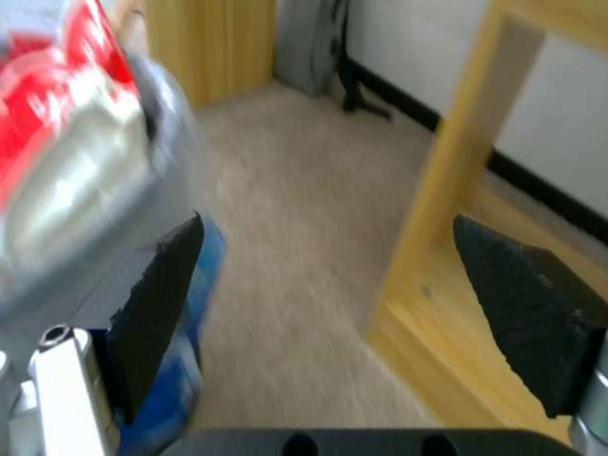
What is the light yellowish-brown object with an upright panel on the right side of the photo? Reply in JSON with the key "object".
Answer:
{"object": "wooden furniture"}
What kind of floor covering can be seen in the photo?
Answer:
The floor is covered with beige carpet.
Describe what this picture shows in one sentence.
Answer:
A gripper's dark fingers reach into view above a carpeted floor, with a full grey container holding red and pale items on the left and a light wooden piece of furniture on the right.
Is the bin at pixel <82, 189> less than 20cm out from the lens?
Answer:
yep
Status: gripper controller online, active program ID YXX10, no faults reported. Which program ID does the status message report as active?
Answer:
The active program ID is YXX10.
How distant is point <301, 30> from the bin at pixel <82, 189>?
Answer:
90.2cm
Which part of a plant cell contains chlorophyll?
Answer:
Chlorophyll is found in the chloroplasts.
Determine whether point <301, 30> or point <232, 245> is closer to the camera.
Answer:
point <232, 245>
